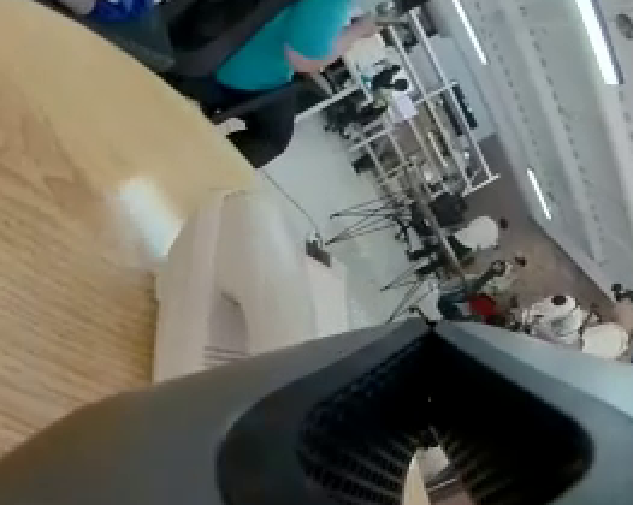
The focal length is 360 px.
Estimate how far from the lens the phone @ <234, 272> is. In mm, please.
Its depth is about 186 millimetres.
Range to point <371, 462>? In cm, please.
It's 10.0 centimetres away.
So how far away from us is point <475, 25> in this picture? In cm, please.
Maybe 345.3 centimetres.
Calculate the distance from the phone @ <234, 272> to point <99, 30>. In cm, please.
Looks like 40.7 centimetres.
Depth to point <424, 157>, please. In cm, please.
Estimated at 406.6 centimetres.
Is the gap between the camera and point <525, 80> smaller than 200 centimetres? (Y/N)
N.
